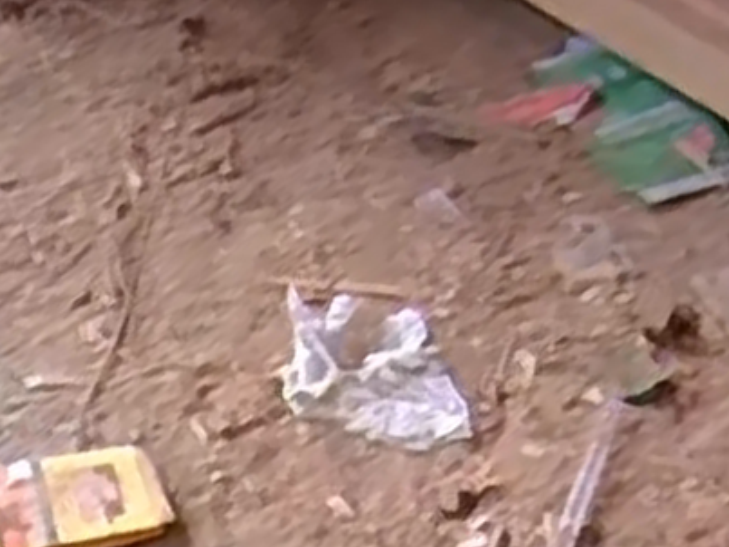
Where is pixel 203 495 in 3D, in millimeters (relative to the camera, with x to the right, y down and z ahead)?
(-87, 120, 766)

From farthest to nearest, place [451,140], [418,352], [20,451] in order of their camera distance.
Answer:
[451,140] → [418,352] → [20,451]

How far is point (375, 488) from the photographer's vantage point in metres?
0.794

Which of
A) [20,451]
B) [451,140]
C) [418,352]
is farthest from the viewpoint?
[451,140]

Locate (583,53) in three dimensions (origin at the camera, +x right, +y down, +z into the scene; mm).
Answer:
(156, -157, 1037)

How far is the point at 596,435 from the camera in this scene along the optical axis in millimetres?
828

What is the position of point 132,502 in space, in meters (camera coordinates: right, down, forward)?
(-0.122, 0.120, 0.743)

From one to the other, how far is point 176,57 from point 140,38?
0.031 meters

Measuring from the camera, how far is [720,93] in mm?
992

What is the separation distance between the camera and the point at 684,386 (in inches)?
34.22

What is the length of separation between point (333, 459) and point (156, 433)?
0.328 feet

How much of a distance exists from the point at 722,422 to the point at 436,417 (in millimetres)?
170

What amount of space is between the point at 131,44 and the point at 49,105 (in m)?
0.077

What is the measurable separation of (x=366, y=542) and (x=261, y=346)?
0.137m

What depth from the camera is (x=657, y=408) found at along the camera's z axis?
0.854 metres

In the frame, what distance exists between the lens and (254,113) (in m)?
0.972

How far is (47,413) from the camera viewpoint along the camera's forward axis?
0.782 m

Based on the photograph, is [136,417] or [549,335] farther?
[549,335]

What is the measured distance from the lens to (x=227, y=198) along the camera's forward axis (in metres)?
0.927

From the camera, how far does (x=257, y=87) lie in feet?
3.228

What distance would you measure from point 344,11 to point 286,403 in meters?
0.353

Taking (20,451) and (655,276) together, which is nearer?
(20,451)

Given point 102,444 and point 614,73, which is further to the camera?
point 614,73
